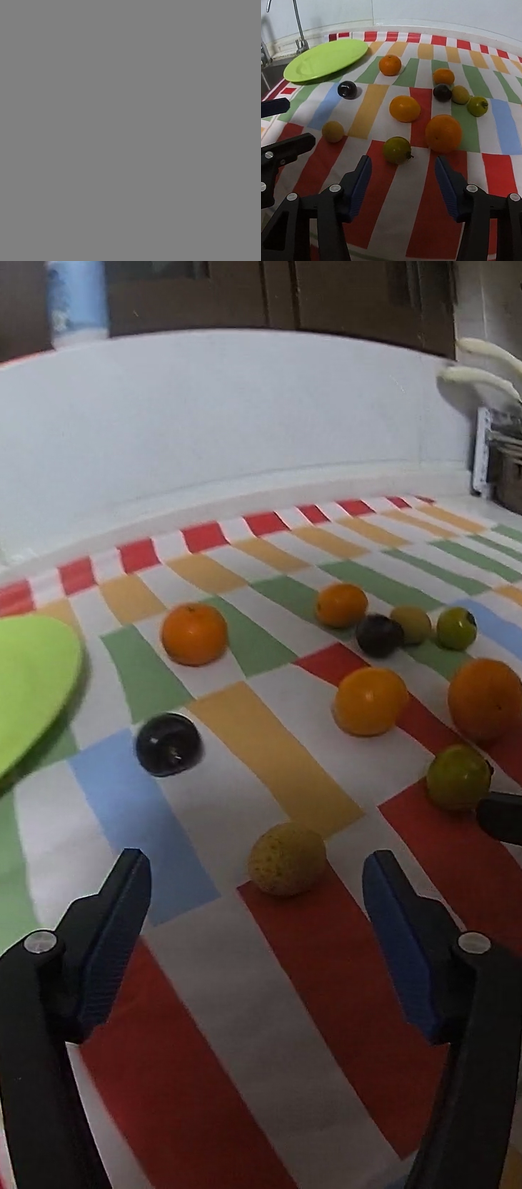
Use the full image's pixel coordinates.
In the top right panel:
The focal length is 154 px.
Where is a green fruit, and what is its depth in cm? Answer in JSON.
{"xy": [397, 150], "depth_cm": 14.3}
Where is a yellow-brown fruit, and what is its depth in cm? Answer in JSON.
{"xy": [333, 131], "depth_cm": 16.2}
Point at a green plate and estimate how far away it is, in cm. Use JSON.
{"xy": [327, 59], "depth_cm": 32.8}
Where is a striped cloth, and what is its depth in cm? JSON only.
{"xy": [496, 178], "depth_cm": 13.8}
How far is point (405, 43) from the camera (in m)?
0.40
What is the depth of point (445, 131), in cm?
14.4
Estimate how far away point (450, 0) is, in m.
0.33
